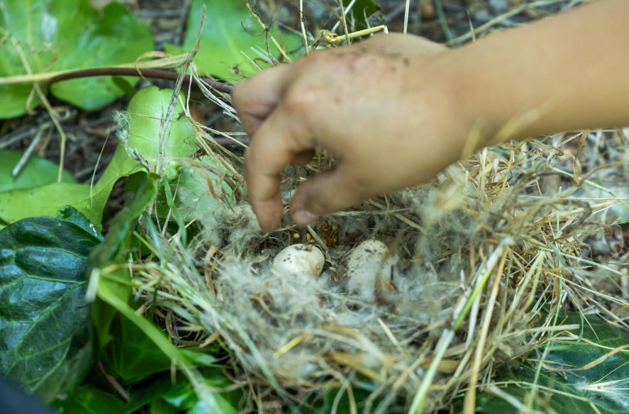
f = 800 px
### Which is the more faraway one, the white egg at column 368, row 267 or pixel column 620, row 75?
white egg at column 368, row 267

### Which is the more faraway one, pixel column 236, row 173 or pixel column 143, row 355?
pixel column 236, row 173

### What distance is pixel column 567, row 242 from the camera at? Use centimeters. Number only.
27.4

